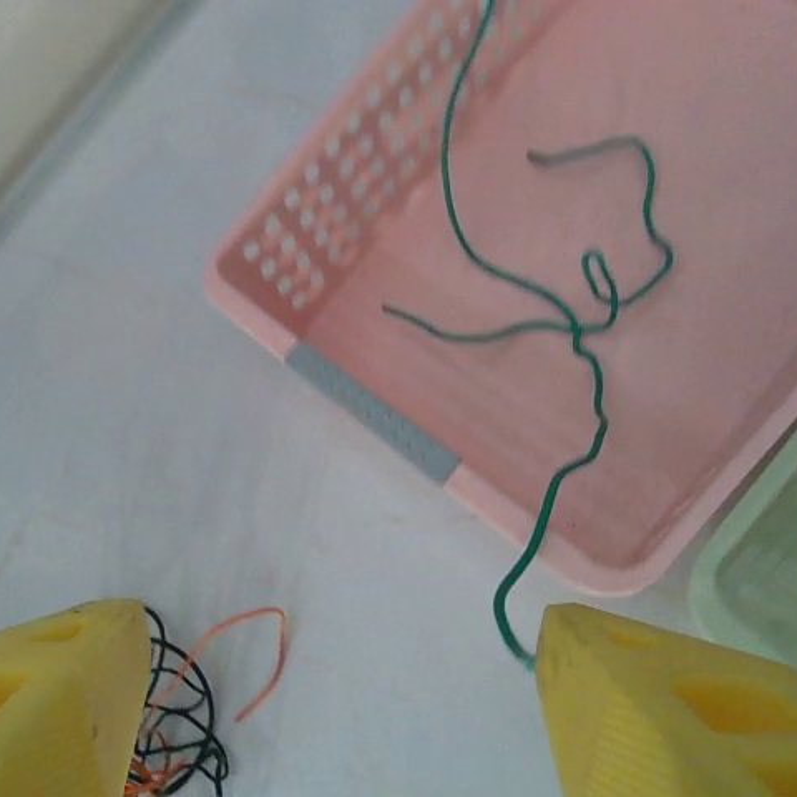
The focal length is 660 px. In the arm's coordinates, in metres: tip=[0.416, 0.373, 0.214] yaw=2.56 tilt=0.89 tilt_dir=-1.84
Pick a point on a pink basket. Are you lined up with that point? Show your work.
Pink basket: at (304, 266)
Going straight down, the gripper lands at: (509, 645)
Offset right in the image ≈ -0.078 m
Offset up in the image ≈ 0.173 m
Image right, in the arm's axes = (cos(yaw), sin(yaw)) = (cos(2.56), sin(2.56)) = (-0.836, 0.549)
Image up, in the arm's axes = (-sin(yaw), cos(yaw)) = (-0.549, -0.836)
Move = offset right × image right + offset up × image up = -0.078 × (-0.836, 0.549) + 0.173 × (-0.549, -0.836) = (-0.030, -0.187) m
Target = tip + move = (0.416, 0.373) + (-0.030, -0.187) = (0.386, 0.186) m
Length of the move = √((-0.030)² + (-0.187)²) = 0.189 m
Lined up (within 0.02 m)? 0.189 ≥ 0.02, so no
